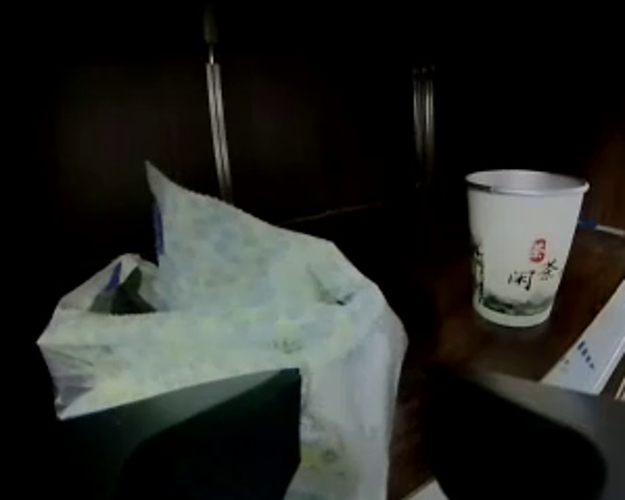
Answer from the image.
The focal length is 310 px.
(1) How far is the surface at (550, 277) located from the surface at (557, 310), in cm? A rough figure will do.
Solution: Close to 4 centimetres.
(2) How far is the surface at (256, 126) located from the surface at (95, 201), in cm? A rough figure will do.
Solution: Close to 21 centimetres.
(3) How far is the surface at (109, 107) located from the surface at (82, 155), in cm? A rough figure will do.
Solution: Close to 6 centimetres.
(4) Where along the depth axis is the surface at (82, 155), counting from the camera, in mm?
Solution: 307 millimetres, roughly.
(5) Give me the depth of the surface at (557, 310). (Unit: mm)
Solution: Approximately 178 millimetres.
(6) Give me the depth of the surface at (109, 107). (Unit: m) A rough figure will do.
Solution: 0.31 metres or so.
